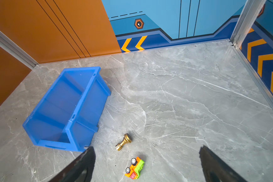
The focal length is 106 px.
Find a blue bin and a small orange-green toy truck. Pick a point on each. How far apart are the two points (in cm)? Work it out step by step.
Blue bin: pixel (70, 124), depth ≈ 26.1 cm
Small orange-green toy truck: pixel (134, 168), depth ≈ 26.3 cm
Offset across the image ≈ 18.9 cm
Depth offset = 26.3 - 26.1 = 0.2 cm
Distance = sqrt(offset across the image^2 + depth offset^2) = sqrt(18.9^2 + 0.2^2) = 18.9 cm
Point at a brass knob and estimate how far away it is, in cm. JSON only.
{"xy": [123, 143], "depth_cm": 31.0}
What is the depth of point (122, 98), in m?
0.418
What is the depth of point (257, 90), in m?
0.340
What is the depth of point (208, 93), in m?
0.366
